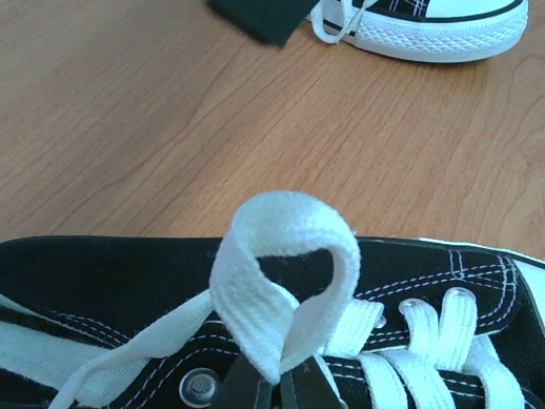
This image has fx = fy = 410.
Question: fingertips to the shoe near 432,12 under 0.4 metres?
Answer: yes

